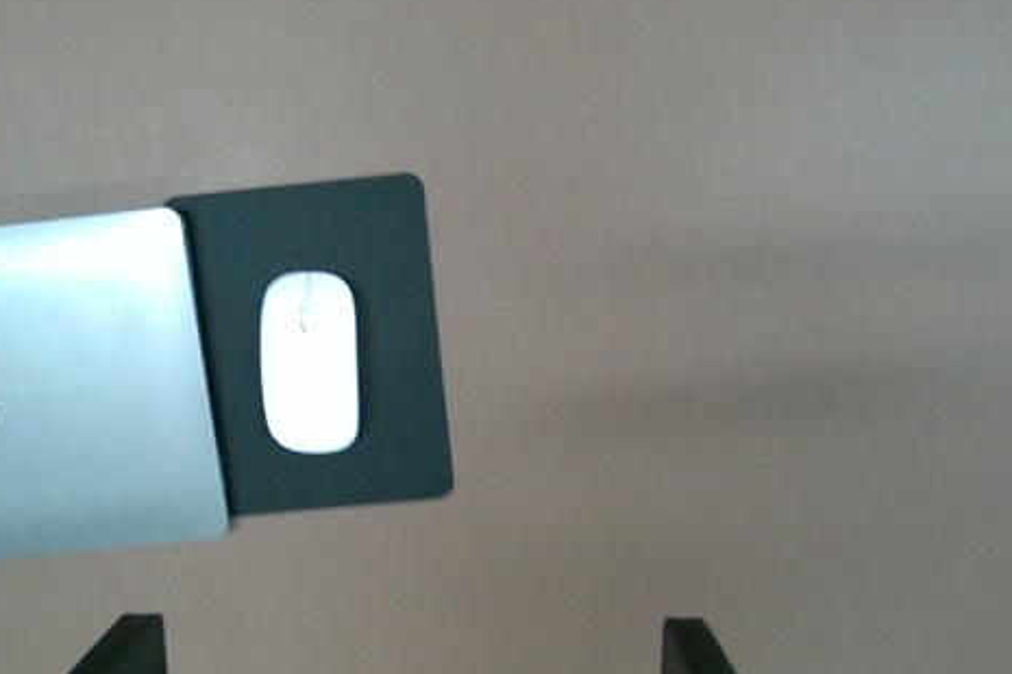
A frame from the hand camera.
### Swinging the camera right or left would put the white mouse at (307, 305) closer to the centre of view. Which is it?
Left.

### Pushing the white mouse at (307, 305) from its left side in the image, would it travel toward the edge or the middle of the photo?
The middle.

